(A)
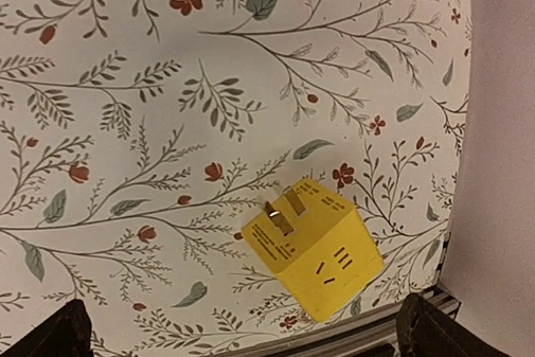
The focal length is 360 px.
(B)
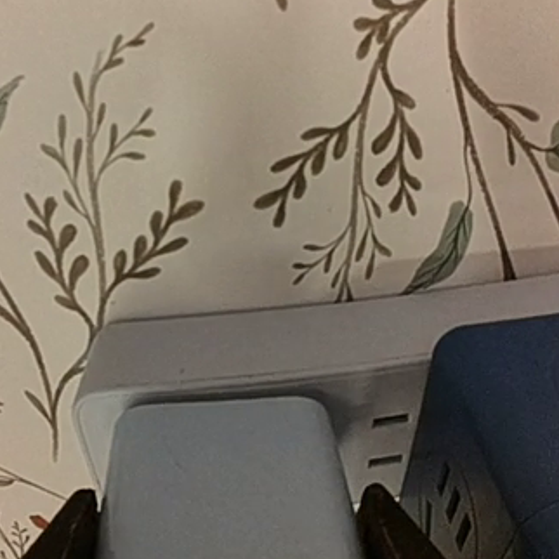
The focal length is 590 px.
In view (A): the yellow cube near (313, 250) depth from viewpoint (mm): 186
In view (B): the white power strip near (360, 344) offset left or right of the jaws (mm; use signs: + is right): +27
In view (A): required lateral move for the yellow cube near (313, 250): right
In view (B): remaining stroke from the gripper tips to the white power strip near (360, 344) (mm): 30
